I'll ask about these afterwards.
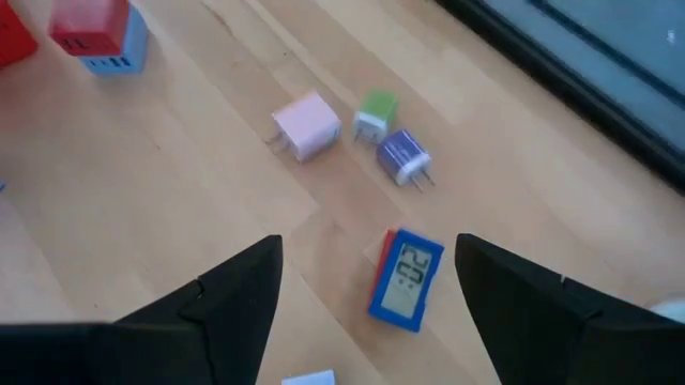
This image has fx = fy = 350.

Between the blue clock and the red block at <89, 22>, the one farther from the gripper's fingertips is the red block.
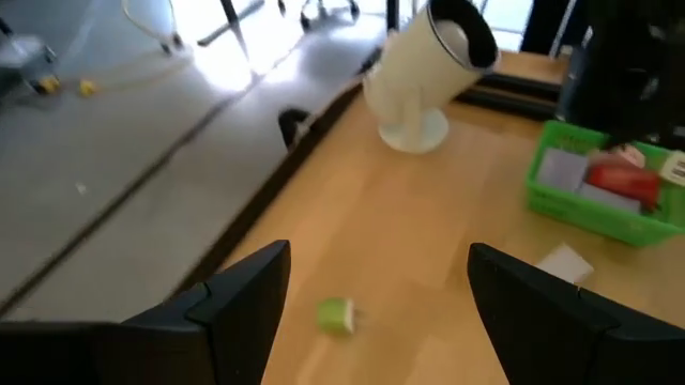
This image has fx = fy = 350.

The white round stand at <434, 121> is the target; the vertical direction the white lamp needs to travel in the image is down.
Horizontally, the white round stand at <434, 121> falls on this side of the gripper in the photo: right
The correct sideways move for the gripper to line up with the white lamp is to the right.
